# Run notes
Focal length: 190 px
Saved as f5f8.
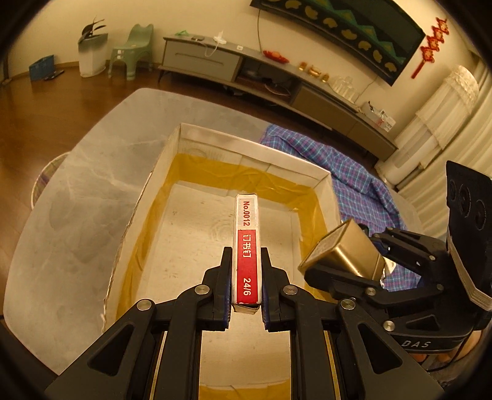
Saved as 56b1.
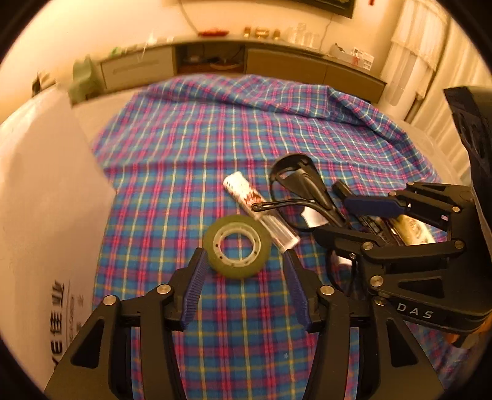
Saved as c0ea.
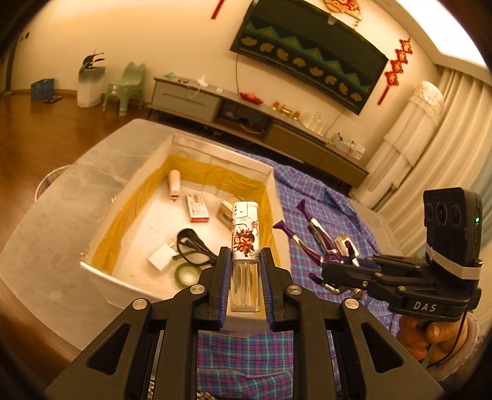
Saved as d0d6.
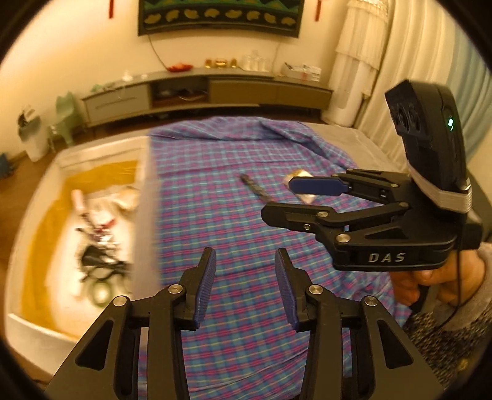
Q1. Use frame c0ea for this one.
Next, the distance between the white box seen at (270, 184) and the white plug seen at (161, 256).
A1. Roughly 9.4 inches.

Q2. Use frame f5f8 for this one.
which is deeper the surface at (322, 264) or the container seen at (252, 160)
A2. The container seen at (252, 160).

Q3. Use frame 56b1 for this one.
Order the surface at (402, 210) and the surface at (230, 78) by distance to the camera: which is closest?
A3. It looks like the surface at (402, 210) is nearer.

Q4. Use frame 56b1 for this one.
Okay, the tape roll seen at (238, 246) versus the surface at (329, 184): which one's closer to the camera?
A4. It looks like the tape roll seen at (238, 246) is nearer.

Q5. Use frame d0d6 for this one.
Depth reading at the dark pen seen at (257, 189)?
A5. Estimated at 15.1 inches.

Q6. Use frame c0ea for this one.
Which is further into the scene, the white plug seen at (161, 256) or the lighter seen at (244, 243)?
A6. That would be the white plug.

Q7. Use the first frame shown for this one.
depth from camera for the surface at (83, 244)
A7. Estimated at 7.7 inches.

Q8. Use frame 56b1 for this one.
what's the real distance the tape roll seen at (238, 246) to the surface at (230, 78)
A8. My estimate is 11.4 inches.

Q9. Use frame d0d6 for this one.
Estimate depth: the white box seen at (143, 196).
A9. It's 8.2 inches away.

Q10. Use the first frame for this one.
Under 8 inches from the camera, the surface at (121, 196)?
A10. No.

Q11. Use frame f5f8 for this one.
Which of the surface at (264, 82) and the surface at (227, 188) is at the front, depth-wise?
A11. Looks like the surface at (227, 188).

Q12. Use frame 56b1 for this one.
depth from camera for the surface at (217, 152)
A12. About 7.6 inches.

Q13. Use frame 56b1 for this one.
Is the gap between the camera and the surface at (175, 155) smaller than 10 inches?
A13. Yes.

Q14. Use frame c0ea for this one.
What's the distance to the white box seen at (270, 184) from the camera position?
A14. 14.5 inches, roughly.

